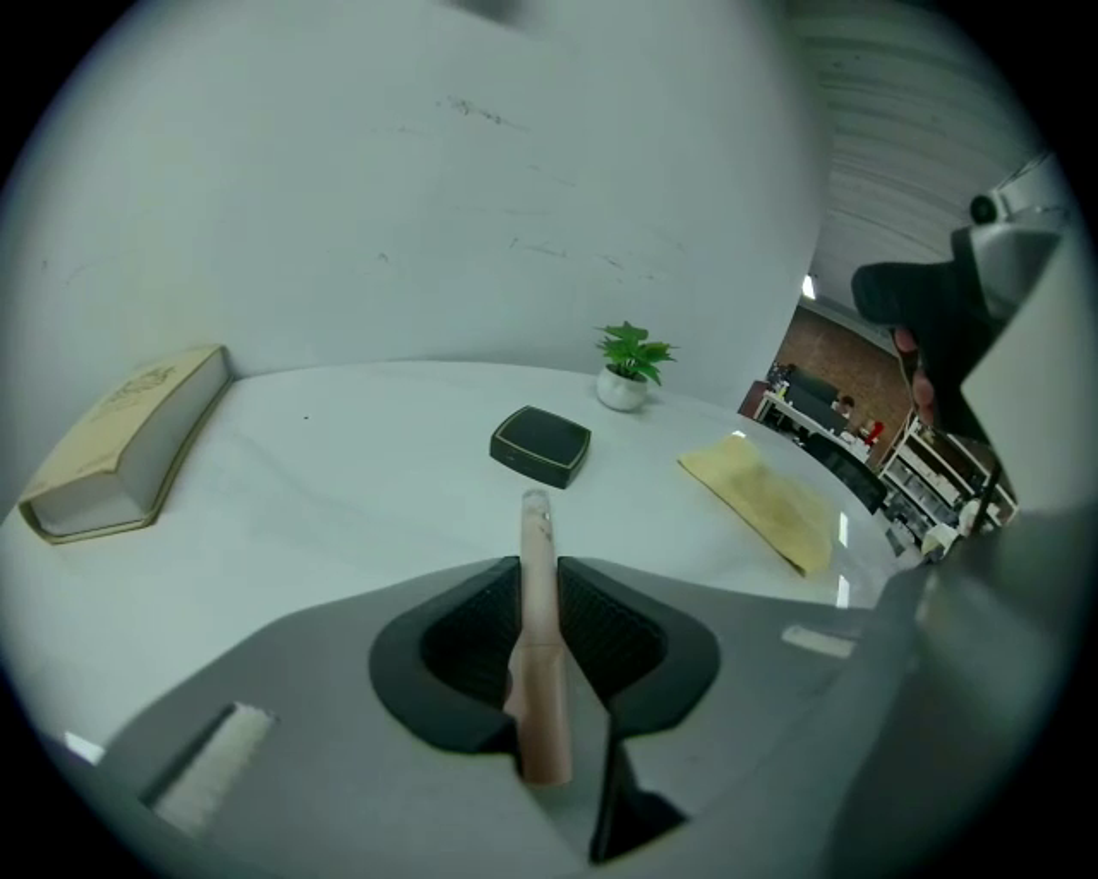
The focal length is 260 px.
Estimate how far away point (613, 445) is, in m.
0.242
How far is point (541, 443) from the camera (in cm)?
18.7
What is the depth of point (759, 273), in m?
0.651
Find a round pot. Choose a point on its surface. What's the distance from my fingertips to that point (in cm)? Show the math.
Where the fingertips would meet: pixel (560, 554), depth ≈ 11.0 cm
Round pot: pixel (623, 395), depth ≈ 28.6 cm
Forward = object depth - fingertip depth = 28.6 - 11.0 = 17.6 cm
Right of the fingertips ≈ 8.4 cm
Down from the fingertips ≈ -10.0 cm
Distance = √(forward² + right² + down²) = √(17.6² + 8.4² + (-10.0)²) = 21.9 cm
